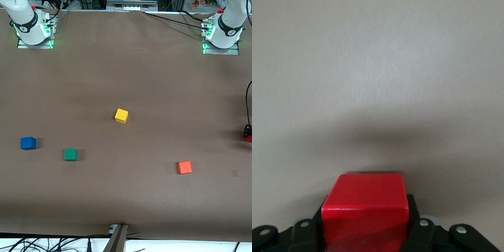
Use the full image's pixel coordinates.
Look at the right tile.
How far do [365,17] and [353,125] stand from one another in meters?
0.084

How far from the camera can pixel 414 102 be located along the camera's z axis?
0.163 metres

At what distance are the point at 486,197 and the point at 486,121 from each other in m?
0.065

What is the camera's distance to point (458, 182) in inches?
6.64

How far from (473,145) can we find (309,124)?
13.5cm

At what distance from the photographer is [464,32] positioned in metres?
0.156

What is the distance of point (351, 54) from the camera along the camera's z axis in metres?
0.161

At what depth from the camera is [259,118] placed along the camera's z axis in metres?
0.169

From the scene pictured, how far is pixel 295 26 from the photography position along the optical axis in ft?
0.524

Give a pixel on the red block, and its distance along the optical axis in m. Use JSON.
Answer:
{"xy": [365, 202], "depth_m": 0.117}

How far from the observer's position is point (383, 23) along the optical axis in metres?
0.157

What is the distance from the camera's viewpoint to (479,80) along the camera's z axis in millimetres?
159

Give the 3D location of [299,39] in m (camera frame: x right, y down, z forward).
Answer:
(-0.062, -0.068, 0.161)

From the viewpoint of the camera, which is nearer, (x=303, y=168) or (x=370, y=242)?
(x=370, y=242)

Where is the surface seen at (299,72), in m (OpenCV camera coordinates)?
(-0.063, -0.043, 0.164)

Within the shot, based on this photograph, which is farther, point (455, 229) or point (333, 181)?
point (333, 181)

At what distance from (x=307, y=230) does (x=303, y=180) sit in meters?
0.070
